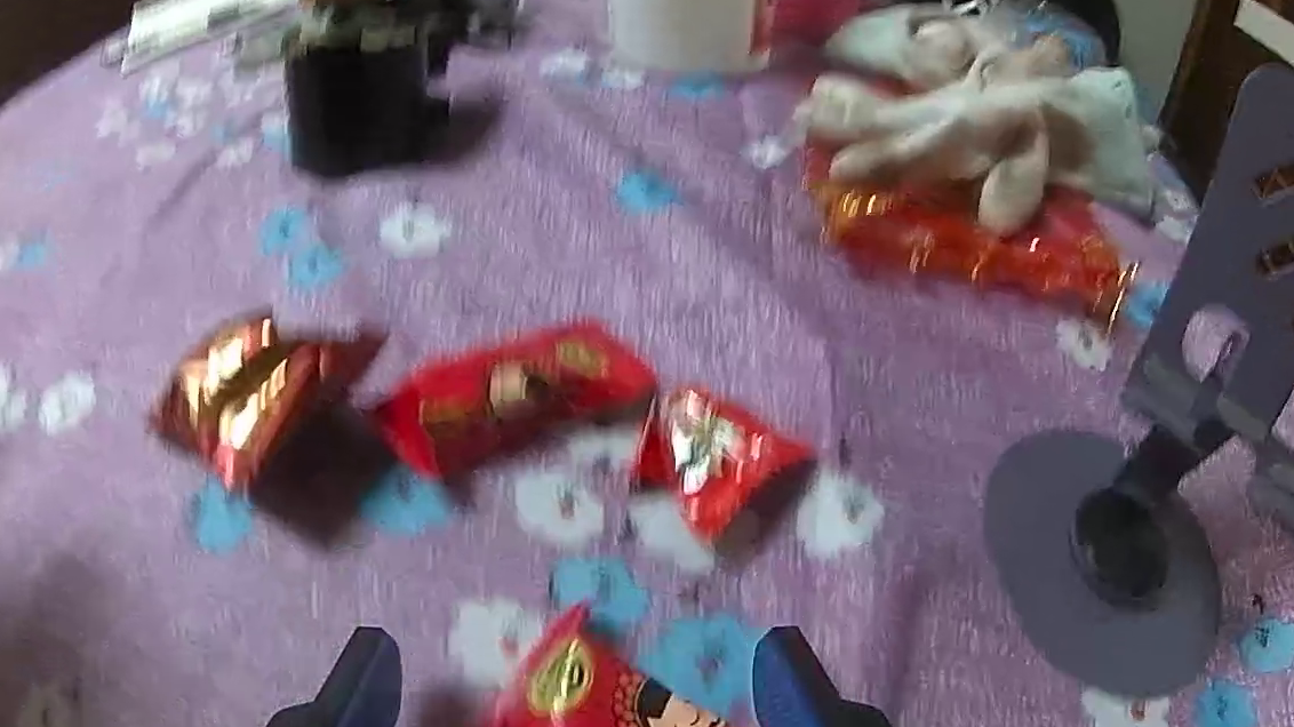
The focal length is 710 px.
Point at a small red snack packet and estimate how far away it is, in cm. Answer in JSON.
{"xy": [458, 410], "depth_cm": 15.3}
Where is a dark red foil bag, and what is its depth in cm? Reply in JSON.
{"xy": [707, 452], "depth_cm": 14.5}
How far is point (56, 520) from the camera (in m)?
0.16
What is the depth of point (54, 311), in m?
0.22
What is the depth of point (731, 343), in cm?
17.3
